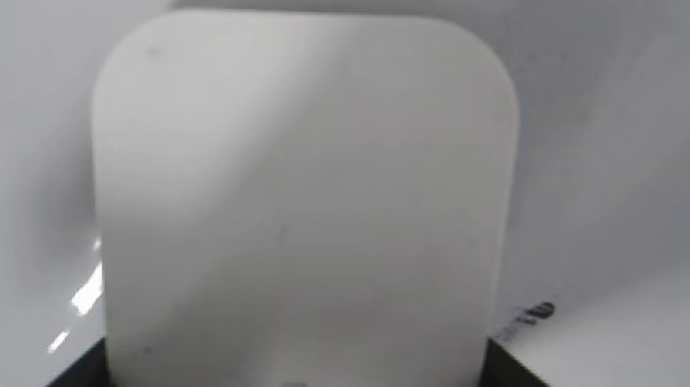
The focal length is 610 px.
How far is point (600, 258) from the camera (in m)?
0.145
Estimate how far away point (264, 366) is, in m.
0.100
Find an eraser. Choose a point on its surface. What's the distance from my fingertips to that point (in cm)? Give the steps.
Where the fingertips would meet: at (288, 369), depth: about 12.1 cm
Eraser: at (304, 214), depth: about 9.2 cm
Ahead = object depth - fingertip depth = 9.2 - 12.1 = -2.9 cm
Right of the fingertips: about 0.3 cm
Down from the fingertips: about -2.9 cm
Total distance = sqrt(ahead^2 + right^2 + down^2) = sqrt((-2.9)^2 + 0.3^2 + (-2.9)^2) = 4.1 cm
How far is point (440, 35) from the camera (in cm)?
8.4
